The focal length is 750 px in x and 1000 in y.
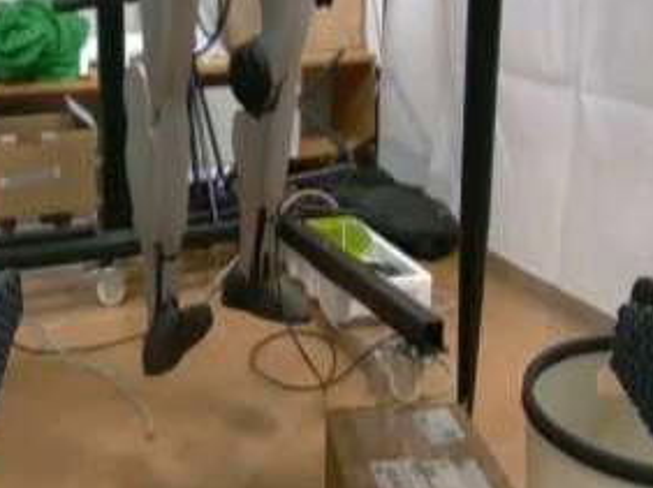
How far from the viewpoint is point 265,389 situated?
160.0cm

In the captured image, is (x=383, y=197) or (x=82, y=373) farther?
(x=383, y=197)

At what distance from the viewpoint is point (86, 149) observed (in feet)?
6.65

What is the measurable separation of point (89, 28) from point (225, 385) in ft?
3.76

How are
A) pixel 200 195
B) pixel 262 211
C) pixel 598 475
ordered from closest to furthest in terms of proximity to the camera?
pixel 598 475, pixel 262 211, pixel 200 195

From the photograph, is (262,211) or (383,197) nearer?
(262,211)

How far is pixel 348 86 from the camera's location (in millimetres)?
2632

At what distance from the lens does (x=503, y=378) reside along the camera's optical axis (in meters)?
1.65

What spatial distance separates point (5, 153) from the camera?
1929 mm

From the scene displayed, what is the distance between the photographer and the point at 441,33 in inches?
88.82

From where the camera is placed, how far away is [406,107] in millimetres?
2468

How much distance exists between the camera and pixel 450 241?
223.0cm

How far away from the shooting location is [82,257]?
1.87m

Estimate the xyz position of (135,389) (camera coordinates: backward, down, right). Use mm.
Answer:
(-1563, 233, -409)

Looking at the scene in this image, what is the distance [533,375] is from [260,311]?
801 mm

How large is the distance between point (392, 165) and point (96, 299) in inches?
42.85

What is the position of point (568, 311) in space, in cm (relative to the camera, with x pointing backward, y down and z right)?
(-195.0, 12.9, 60.5)

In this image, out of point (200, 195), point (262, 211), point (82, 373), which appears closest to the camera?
point (262, 211)

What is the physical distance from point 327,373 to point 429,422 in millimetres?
591

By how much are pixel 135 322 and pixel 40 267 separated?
0.28m

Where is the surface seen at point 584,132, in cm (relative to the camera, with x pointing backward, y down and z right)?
(-181.5, -19.2, 59.5)

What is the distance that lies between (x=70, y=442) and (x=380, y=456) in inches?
26.48
